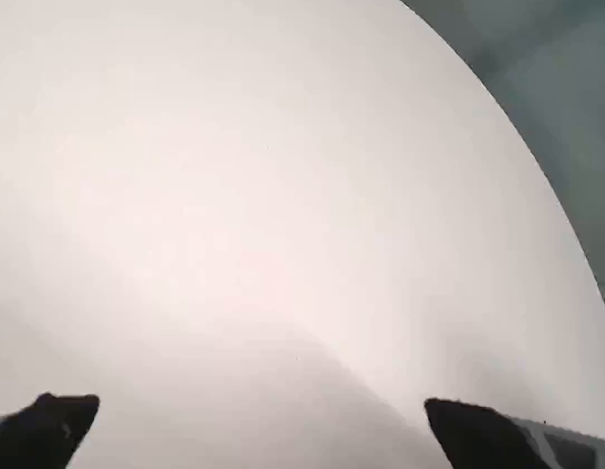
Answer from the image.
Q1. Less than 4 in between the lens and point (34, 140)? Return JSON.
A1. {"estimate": false}

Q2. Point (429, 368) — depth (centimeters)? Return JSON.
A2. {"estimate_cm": 39.0}

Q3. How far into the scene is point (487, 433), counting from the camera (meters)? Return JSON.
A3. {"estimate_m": 0.090}

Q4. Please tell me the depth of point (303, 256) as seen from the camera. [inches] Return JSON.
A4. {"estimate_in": 13.1}

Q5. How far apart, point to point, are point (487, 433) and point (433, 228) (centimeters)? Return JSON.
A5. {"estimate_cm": 39.0}

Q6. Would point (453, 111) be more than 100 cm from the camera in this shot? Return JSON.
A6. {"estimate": false}

